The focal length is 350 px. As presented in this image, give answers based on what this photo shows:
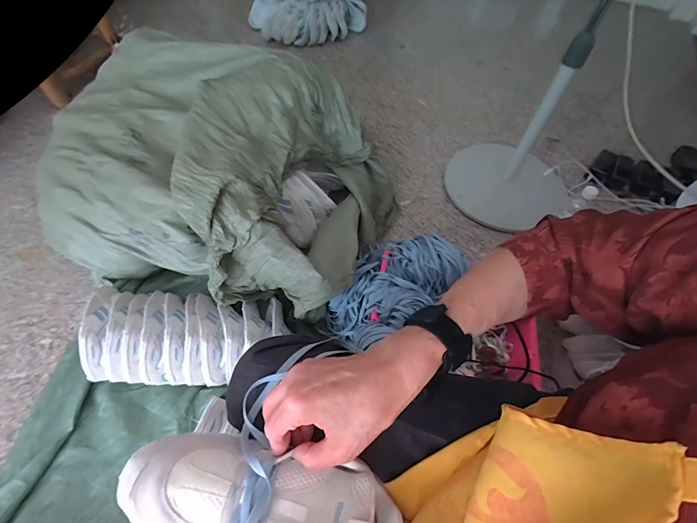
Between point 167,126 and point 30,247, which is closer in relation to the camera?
point 167,126

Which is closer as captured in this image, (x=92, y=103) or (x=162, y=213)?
(x=162, y=213)

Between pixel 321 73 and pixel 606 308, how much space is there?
856 millimetres

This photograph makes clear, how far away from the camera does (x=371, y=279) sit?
81.6 centimetres

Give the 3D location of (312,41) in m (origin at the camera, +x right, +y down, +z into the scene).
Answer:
(-0.155, -0.967, 1.509)

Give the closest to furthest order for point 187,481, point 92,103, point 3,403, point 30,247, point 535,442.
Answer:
point 535,442
point 187,481
point 3,403
point 92,103
point 30,247

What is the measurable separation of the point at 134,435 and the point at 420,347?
0.727 meters

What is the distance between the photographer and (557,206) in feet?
4.371

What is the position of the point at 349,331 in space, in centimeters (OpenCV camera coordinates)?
(0.2, 16.5, 82.0)

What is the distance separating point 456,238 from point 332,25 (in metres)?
1.116

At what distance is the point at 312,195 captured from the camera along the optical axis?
2.861ft

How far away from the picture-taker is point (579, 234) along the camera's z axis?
1.052 feet

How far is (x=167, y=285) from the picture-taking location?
89.8cm

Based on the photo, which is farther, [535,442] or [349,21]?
[349,21]

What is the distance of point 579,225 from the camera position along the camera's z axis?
1.072ft

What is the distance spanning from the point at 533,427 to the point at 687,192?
0.823 metres

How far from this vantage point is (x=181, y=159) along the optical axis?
695 millimetres

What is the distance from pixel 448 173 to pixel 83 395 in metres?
1.235

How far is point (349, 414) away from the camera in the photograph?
269 mm

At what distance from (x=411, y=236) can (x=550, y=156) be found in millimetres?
969

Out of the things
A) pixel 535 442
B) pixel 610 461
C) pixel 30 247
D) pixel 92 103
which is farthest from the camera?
pixel 30 247

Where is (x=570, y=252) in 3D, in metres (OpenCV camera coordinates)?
(0.201, -0.008, 0.310)

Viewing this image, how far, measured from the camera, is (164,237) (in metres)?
0.711
